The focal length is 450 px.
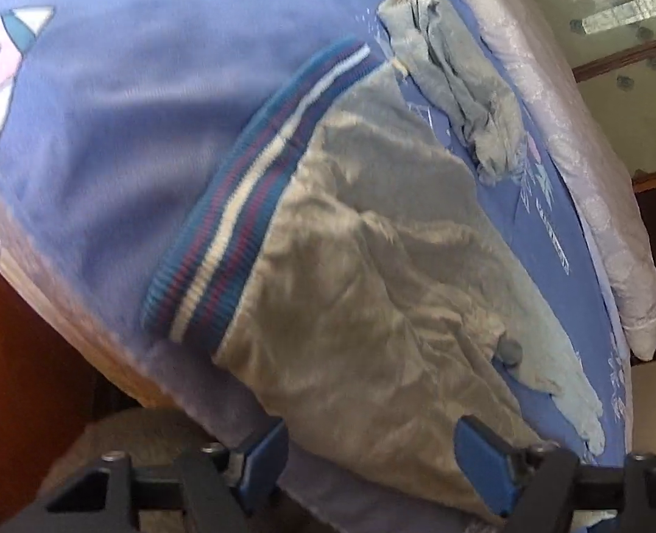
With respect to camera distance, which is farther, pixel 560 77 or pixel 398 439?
pixel 560 77

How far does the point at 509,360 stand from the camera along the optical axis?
428 mm

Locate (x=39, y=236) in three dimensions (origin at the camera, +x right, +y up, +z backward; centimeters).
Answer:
(-12.2, 1.6, -16.4)

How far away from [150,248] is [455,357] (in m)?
0.220

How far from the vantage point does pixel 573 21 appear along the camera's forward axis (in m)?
1.795

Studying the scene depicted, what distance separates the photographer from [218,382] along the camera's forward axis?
207 mm

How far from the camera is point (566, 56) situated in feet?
6.272

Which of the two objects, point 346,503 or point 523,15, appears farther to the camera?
point 523,15

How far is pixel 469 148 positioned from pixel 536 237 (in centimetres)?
23.9

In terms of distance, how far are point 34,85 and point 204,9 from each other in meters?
0.135

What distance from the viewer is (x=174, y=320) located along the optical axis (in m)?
0.188

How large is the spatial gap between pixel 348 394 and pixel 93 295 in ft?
0.443

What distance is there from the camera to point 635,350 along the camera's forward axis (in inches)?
46.36

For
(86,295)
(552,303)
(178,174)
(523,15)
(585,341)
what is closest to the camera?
(86,295)

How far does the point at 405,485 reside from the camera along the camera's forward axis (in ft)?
0.810

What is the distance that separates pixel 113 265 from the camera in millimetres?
183

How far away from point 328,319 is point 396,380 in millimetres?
58

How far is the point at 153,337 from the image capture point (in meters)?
0.191

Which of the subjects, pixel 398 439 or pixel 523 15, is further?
pixel 523 15

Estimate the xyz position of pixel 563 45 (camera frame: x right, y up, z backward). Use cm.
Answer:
(114.8, 117.4, -189.2)

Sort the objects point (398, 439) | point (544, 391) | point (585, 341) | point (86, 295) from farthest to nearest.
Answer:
1. point (585, 341)
2. point (544, 391)
3. point (398, 439)
4. point (86, 295)

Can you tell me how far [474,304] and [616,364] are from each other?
85.6 cm

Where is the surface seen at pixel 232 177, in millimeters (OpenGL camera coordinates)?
(-49, 45, -223)
